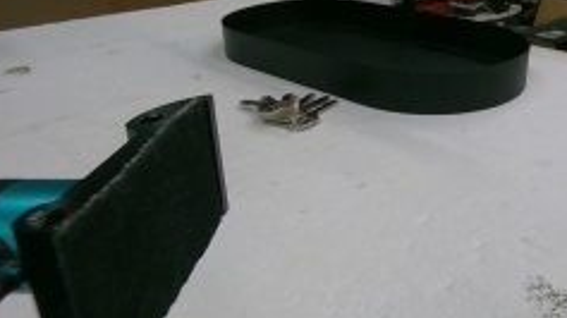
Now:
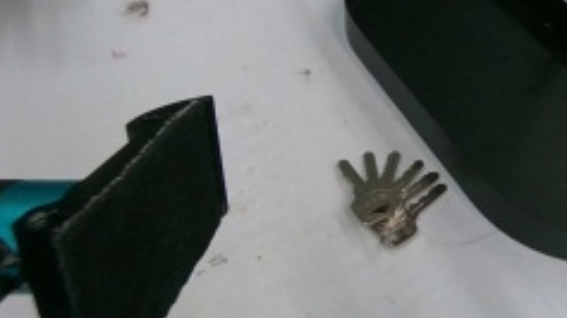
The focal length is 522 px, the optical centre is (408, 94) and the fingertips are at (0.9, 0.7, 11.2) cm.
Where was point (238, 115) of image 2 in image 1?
[139, 100]
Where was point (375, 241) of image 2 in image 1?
[283, 130]
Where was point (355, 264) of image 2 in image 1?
[269, 142]
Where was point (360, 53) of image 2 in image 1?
[241, 61]
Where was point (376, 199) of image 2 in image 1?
[280, 111]
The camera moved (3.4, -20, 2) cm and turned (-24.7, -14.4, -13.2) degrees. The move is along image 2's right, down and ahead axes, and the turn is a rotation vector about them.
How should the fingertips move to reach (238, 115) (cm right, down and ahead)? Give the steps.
In image 1: (139, 100)
Lens distortion: small
Corrected for the turn = (139, 100) rotated by (24.7, 14.4, 13.2) degrees = (301, -178)
Parallax in y = -178 - 115 = -293 px
Pixels from centre = -178 - 94 = -272 px
Depth = (focal length * move down - pixels from centre * move ahead) / parallax = (522 * (-20) - (-272) * 2) / (-293) = (-10440 - (-544)) / (-293) = -9896 / (-293) = 33.8 cm
Right of the camera = (x - centre x) * depth / focal length = (238 - 408) * 33.8 / 522 = -11.0 cm
Down from the camera = (y - centre y) * depth / focal length = (115 - 94) * 33.8 / 522 = 1.4 cm
Offset = (right, down, depth) - fingertips = (-11.0, 1.4, 33.8) - (0.9, 0.7, 11.2) = (-11.9, 0.7, 22.6) cm
Is that point where the fingertips would close? no
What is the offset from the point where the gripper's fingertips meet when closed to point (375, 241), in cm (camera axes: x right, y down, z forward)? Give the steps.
In image 1: (283, 130)
Lens distortion: small
Corrected for the turn = (283, 130) rotated by (24.7, 14.4, 13.2) degrees = (435, -117)
Parallax in y = -117 - 241 = -358 px
Pixels from centre = -117 - 94 = -211 px
Depth = (focal length * move down - pixels from centre * move ahead) / parallax = (522 * (-20) - (-211) * 2) / (-358) = (-10440 - (-422)) / (-358) = -10018 / (-358) = 28.0 cm
Right of the camera = (x - centre x) * depth / focal length = (375 - 408) * 28.0 / 522 = -1.8 cm
Down from the camera = (y - centre y) * depth / focal length = (241 - 94) * 28.0 / 522 = 7.9 cm
Offset = (right, down, depth) - fingertips = (-1.8, 7.9, 28.0) - (0.9, 0.7, 11.2) = (-2.7, 7.2, 16.8) cm
Is that point where the fingertips would close? no
